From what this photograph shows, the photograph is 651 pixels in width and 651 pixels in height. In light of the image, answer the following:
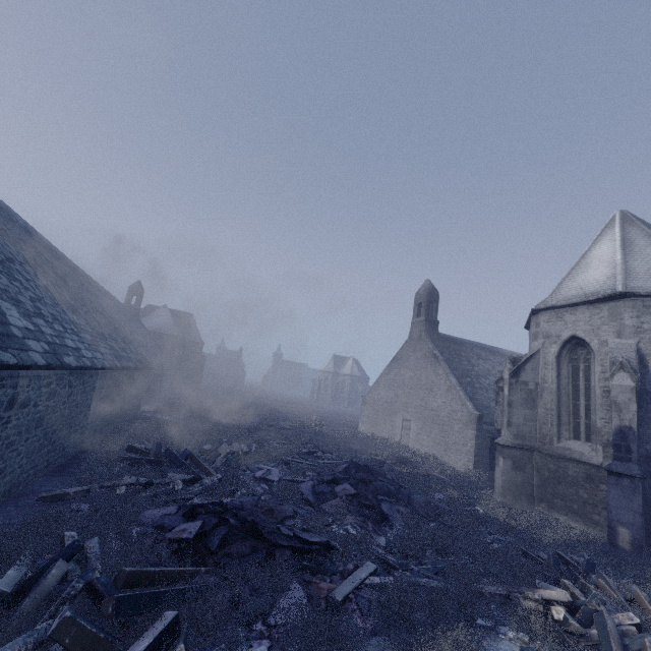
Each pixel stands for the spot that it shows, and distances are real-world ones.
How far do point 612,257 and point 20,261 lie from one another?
1997cm

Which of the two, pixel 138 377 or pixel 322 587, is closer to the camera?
pixel 322 587

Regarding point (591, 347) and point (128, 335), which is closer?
point (591, 347)

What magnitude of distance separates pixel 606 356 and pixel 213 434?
633 inches

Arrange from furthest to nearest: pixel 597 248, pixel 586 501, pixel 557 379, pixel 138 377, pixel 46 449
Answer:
1. pixel 138 377
2. pixel 597 248
3. pixel 557 379
4. pixel 586 501
5. pixel 46 449

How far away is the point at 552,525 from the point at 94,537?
12.3m

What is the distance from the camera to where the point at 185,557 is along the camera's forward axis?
5254mm

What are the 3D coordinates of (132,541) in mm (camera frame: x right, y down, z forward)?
(-2991, 3354, 5051)

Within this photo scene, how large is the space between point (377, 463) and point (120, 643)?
41.4 feet

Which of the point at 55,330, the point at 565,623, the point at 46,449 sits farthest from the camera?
the point at 55,330

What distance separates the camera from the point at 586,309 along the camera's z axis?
11.2m

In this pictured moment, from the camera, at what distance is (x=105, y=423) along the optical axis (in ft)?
43.9

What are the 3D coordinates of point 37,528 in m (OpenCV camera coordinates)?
(-4.70, 3.31, 5.31)

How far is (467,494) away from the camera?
12.9m

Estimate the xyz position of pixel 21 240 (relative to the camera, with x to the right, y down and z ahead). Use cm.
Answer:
(-1189, -333, 1275)

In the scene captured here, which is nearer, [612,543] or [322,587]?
[322,587]

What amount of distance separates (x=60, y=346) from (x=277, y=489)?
6.83m

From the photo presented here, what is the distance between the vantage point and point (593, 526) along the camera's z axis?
9781mm

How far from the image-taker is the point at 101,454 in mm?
9375

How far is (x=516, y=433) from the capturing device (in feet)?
38.8

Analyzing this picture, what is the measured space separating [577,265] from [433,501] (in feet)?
35.0

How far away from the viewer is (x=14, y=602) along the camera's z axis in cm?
391

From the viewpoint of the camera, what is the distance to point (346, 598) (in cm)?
501
